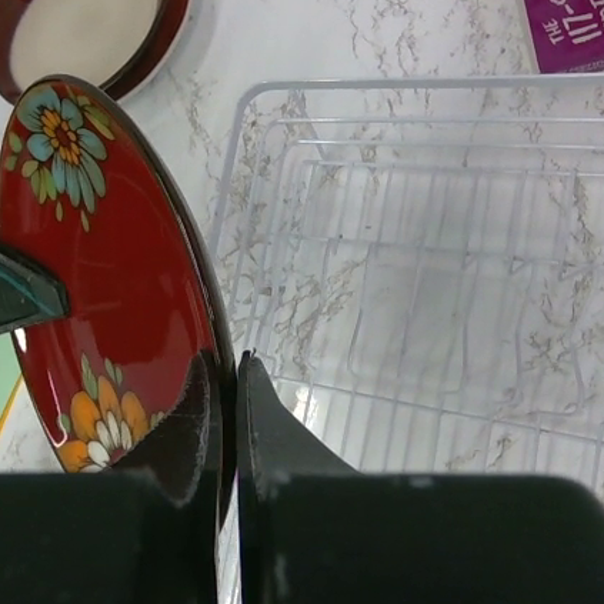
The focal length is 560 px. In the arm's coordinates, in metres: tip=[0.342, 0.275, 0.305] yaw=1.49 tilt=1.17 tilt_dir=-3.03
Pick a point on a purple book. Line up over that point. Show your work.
Purple book: at (590, 24)
Going straight down, the gripper lands at: (396, 413)
Gap right in the picture ≈ 0.155 m
Gap up in the picture ≈ 0.254 m
Picture right, in the arm's axes = (cos(yaw), sin(yaw)) = (cos(1.49), sin(1.49)) = (0.081, 0.997)
Picture up, in the arm's axes = (-sin(yaw), cos(yaw)) = (-0.997, 0.081)
Move = gap right × picture right + gap up × picture up = 0.155 × (0.081, 0.997) + 0.254 × (-0.997, 0.081) = (-0.241, 0.175) m
New position = tip + move = (0.342, 0.275) + (-0.241, 0.175) = (0.101, 0.450) m
Distance to move = √((-0.241)² + 0.175²) = 0.298 m
Lined up before the move (within 0.02 m)? 0.298 ≥ 0.02, so no
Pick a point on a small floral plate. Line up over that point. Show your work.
Small floral plate: at (92, 204)
Going straight down, the gripper lands at: (396, 413)
Gap right in the picture ≈ -0.054 m
Gap up in the picture ≈ 0.059 m
Picture right, in the arm's axes = (cos(yaw), sin(yaw)) = (cos(1.49), sin(1.49)) = (0.081, 0.997)
Picture up, in the arm's axes = (-sin(yaw), cos(yaw)) = (-0.997, 0.081)
Move = gap right × picture right + gap up × picture up = -0.054 × (0.081, 0.997) + 0.059 × (-0.997, 0.081) = (-0.063, -0.049) m
New position = tip + move = (0.342, 0.275) + (-0.063, -0.049) = (0.279, 0.226) m
Distance to move = √((-0.063)² + (-0.049)²) = 0.080 m
Lined up before the move (within 0.02 m)? 0.080 ≥ 0.02, so no
